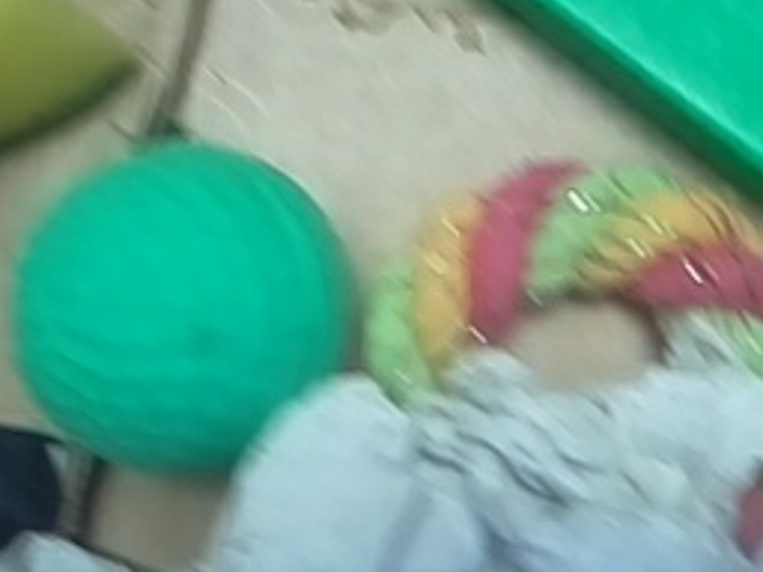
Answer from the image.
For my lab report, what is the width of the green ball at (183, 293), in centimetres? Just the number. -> 3.8
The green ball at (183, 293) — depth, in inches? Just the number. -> 4.2
